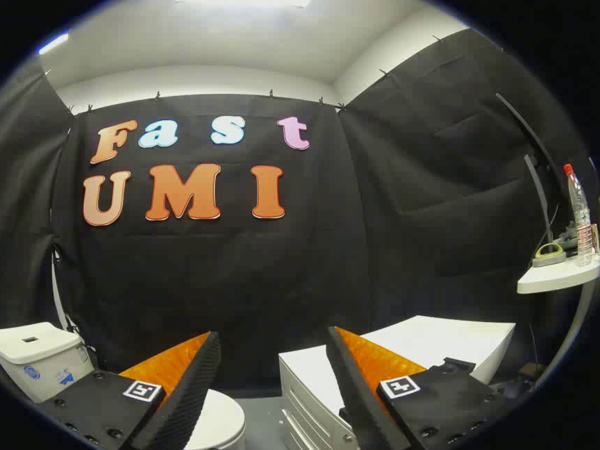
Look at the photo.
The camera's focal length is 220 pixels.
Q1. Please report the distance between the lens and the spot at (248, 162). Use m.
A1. 1.19 metres

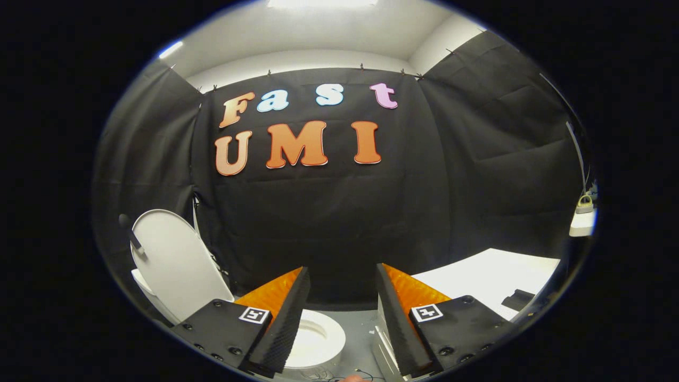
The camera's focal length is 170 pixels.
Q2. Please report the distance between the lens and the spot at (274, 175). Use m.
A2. 1.07 metres

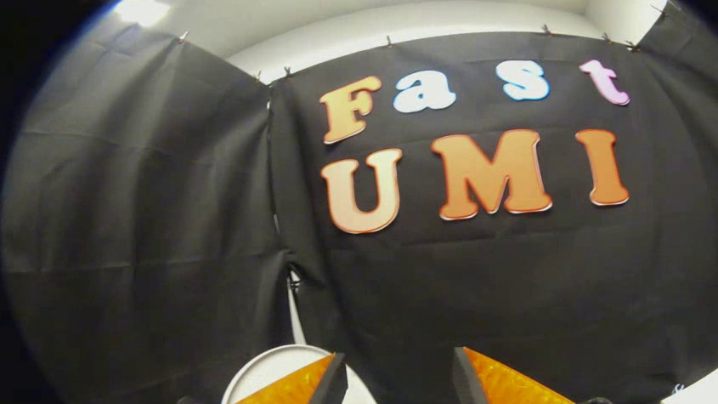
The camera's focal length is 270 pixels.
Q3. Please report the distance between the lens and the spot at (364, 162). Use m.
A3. 1.09 metres

